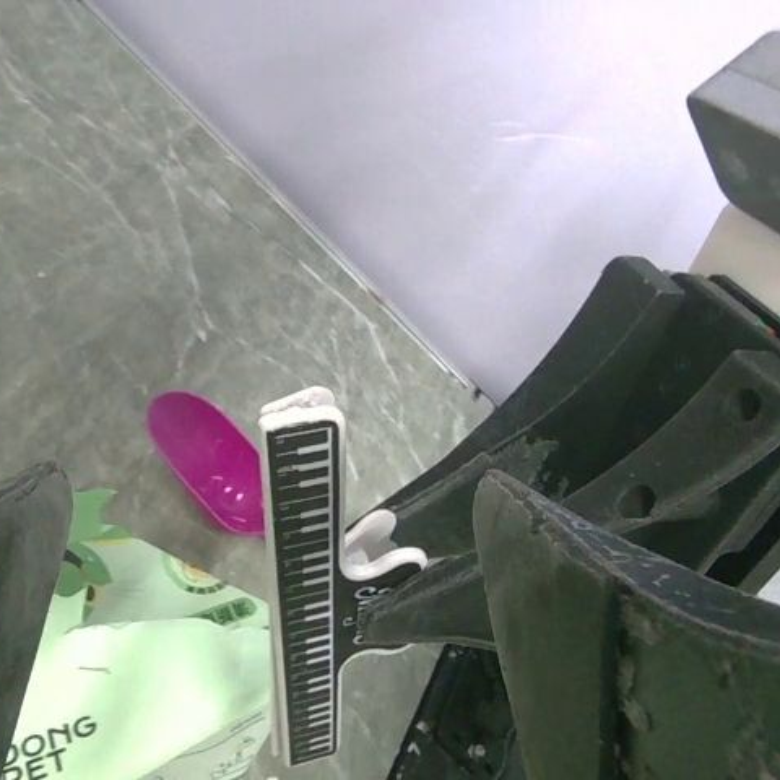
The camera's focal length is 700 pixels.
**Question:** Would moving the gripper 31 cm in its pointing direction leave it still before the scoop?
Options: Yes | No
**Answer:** No

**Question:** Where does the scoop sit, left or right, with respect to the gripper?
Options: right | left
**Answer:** left

